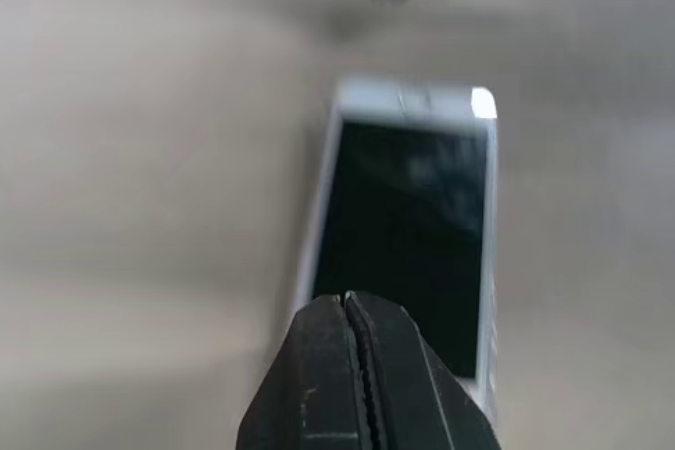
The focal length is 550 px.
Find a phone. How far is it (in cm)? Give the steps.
Pixel: (400, 227)
Edge pixels: (302, 249), (494, 250)
Apparent size = √((494 − 302)² + (250 − 249)²) = 192 px
Real size ≈ 6.0 cm
Distance = focal length × real size / apparent size = 550 × 6.0 / 192 = 17.2 cm
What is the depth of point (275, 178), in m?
0.185
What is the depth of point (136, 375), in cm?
15.1
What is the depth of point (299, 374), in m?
0.069
